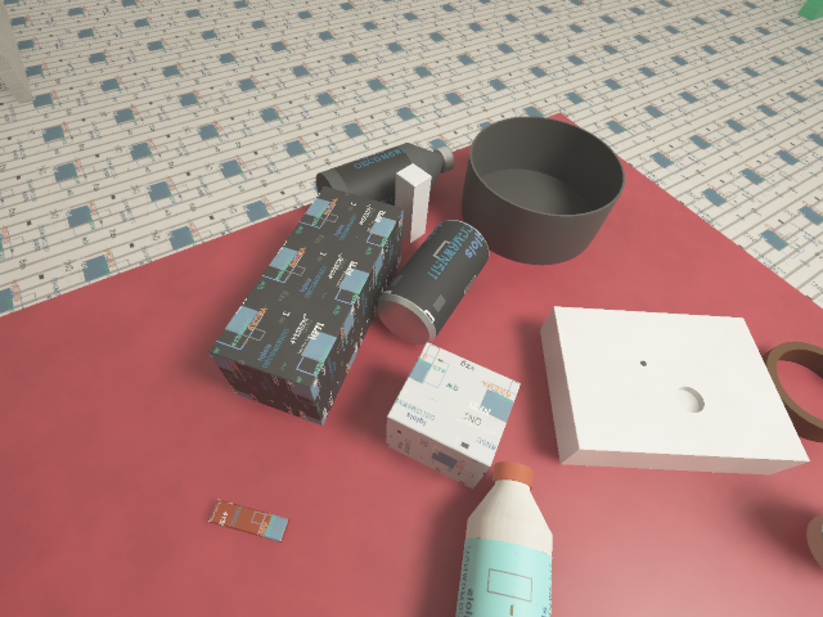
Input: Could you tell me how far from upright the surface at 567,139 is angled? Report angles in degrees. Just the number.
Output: 0
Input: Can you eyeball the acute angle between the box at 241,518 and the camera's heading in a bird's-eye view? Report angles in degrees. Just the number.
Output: 82
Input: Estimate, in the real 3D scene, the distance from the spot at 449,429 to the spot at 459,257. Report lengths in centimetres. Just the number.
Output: 17.3
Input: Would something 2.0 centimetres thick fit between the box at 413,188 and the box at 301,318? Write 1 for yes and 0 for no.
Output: 1
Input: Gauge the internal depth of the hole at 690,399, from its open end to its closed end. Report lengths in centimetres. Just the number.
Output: 0.7
